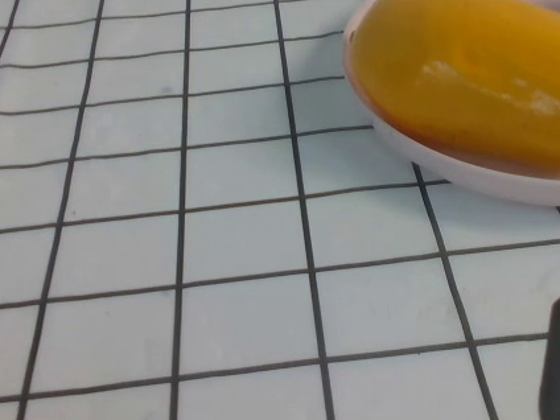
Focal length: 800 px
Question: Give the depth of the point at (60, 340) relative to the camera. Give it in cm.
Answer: ~27.6 cm

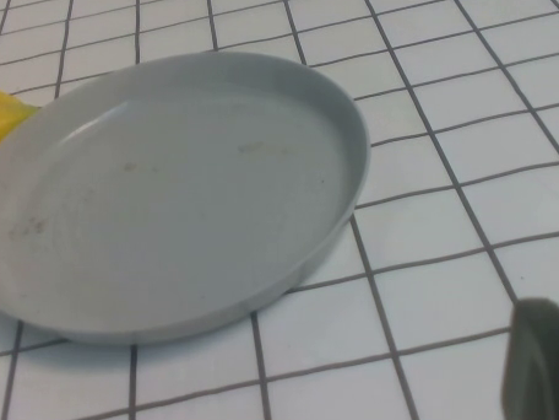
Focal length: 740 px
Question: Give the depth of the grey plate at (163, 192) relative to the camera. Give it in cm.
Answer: ~35.8 cm

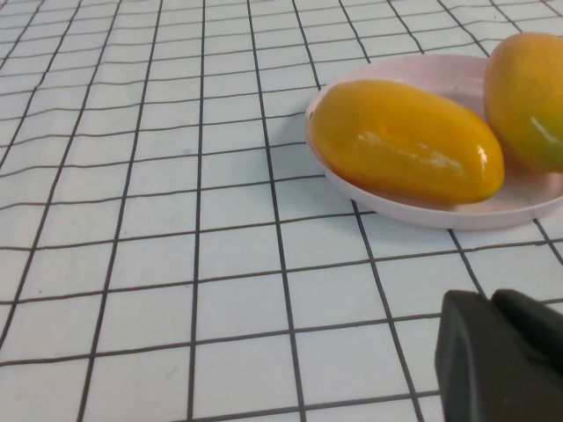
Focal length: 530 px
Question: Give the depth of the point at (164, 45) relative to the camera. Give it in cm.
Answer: ~51.8 cm

